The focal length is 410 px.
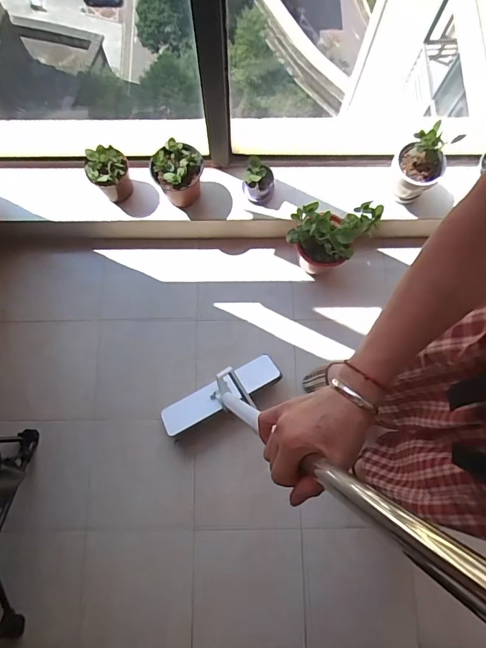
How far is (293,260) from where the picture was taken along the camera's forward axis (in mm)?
1299

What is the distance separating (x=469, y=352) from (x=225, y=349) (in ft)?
2.795

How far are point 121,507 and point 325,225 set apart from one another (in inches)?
37.26

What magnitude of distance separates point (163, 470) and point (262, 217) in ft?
2.582

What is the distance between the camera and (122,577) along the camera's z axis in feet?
3.686

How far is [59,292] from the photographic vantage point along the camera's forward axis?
128.1 cm

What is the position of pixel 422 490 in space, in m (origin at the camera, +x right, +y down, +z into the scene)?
(0.338, 0.313, 0.776)

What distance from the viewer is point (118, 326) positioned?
4.137 ft

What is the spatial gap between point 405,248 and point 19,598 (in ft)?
4.828

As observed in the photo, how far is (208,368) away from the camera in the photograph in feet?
4.250

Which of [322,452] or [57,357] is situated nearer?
[322,452]

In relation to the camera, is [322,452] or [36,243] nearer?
[322,452]

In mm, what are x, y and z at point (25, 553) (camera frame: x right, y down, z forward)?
(-566, 597, 1073)

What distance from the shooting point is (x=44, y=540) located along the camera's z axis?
109.2 centimetres

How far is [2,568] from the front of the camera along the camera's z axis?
1.048 metres

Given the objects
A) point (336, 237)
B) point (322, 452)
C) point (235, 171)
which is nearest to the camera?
point (322, 452)

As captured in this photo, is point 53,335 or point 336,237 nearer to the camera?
point 336,237

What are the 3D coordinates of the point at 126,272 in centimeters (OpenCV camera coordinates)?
(-36.9, -16.3, 130.6)

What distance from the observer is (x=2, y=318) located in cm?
124.4

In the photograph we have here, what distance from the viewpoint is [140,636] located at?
1095mm

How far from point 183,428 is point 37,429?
1.417 ft

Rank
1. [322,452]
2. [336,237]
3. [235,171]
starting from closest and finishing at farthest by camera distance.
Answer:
[322,452] → [336,237] → [235,171]

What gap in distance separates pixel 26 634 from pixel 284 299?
44.67 inches
